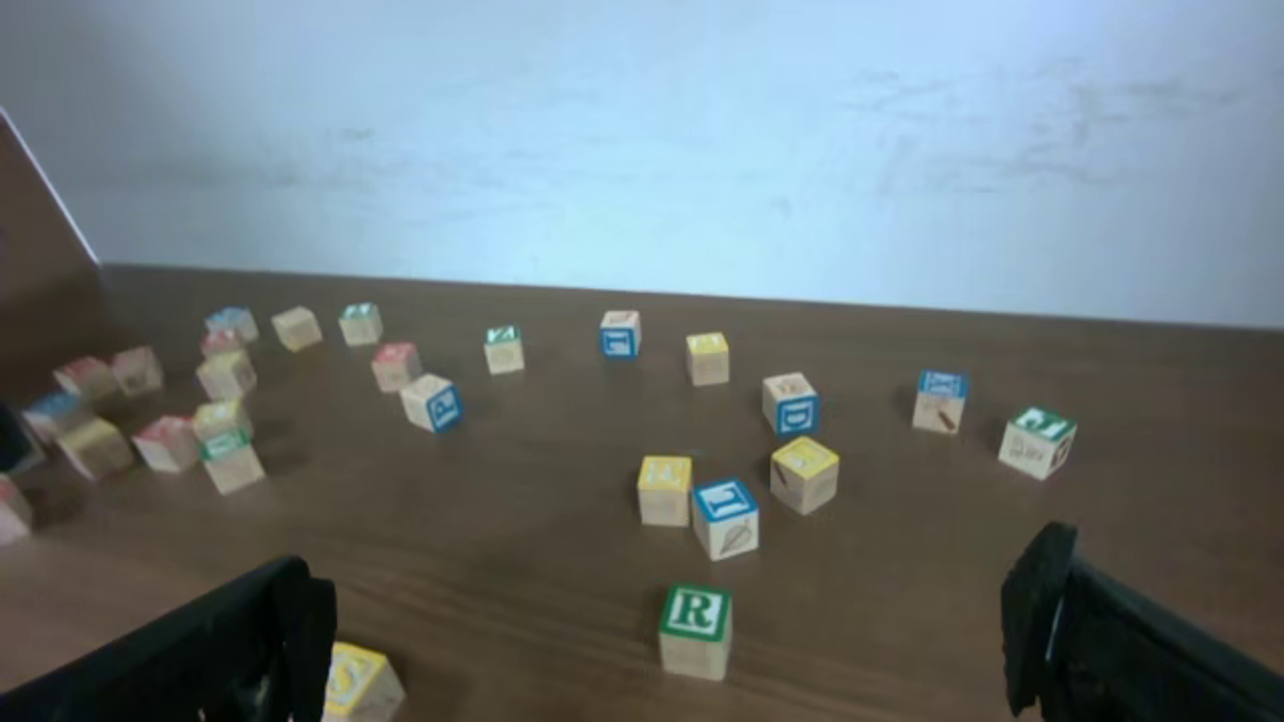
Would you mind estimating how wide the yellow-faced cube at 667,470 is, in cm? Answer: 3.0
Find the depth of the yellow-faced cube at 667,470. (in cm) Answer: 40.3
